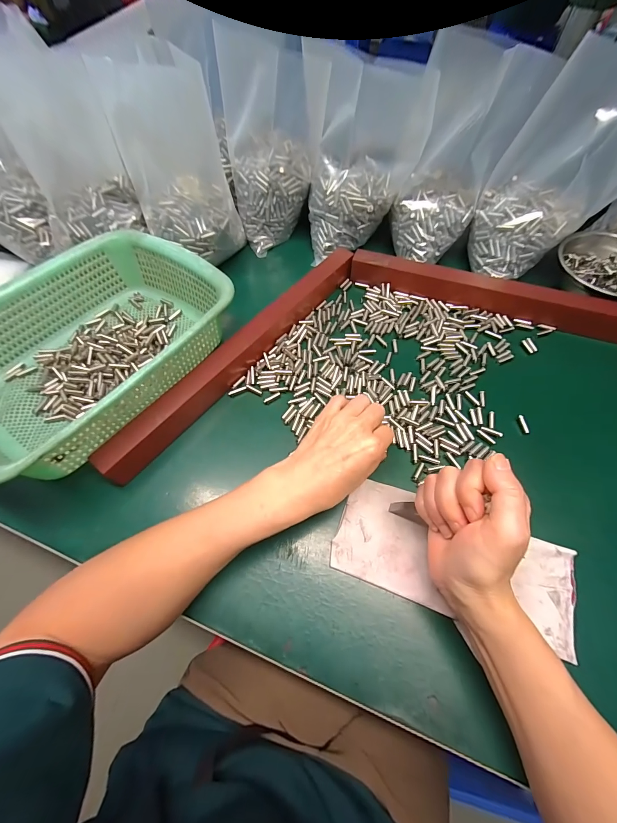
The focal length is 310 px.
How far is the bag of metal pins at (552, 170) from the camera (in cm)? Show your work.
Edges: (616, 51), (470, 268)
Real size ≈ 31.8 cm
Size in the image = √((616 - 470)² + (268 - 51)²) = 262 px
Depth = focal length · real size / size in the image = 310 · 31.8 / 262 = 37.6 cm
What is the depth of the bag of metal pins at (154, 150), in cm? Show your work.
Edges: (132, 40), (218, 265)
Real size ≈ 29.9 cm
Size in the image = √((218 - 132)² + (265 - 40)²) = 241 px
Depth = focal length · real size / size in the image = 310 · 29.9 / 241 = 38.5 cm
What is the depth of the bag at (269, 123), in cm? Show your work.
Edges: (236, 22), (265, 256)
Real size ≈ 32.7 cm
Size in the image = √((265 - 236)² + (256 - 22)²) = 236 px
Depth = focal length · real size / size in the image = 310 · 32.7 / 236 = 43.0 cm
